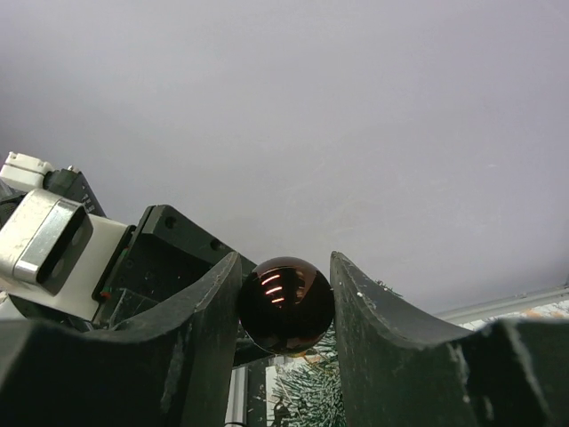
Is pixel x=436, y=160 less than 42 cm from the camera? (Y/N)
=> N
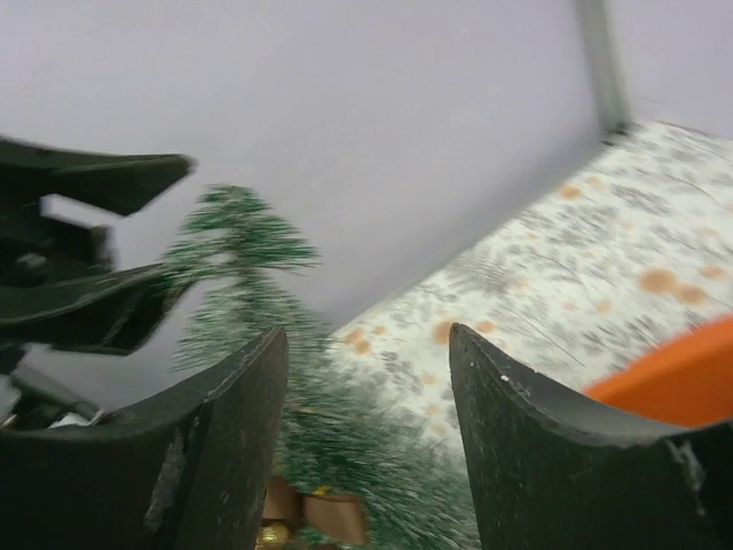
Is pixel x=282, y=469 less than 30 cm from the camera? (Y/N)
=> Y
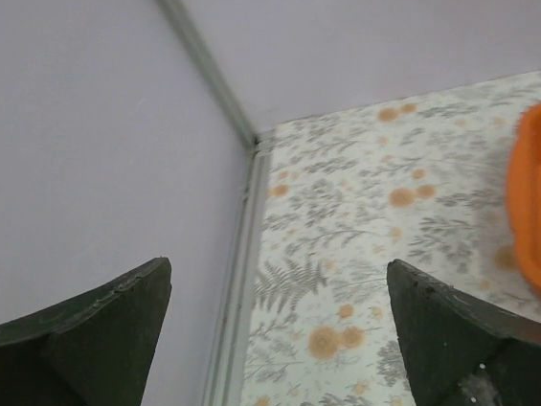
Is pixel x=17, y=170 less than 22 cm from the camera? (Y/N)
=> N
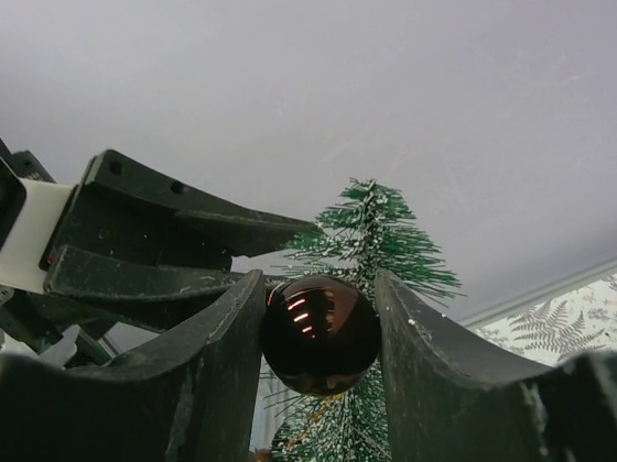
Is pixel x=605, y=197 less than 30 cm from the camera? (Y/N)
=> N
